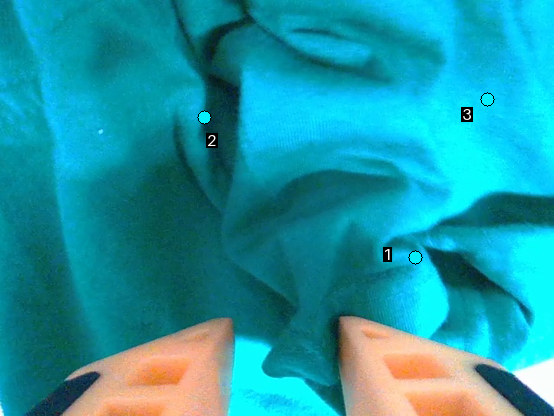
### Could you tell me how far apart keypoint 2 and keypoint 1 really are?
Roughly 7.0 centimetres.

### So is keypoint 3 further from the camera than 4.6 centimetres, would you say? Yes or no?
Yes.

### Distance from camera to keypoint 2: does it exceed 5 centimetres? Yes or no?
Yes.

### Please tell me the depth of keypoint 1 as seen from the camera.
Roughly 8.8 centimetres.

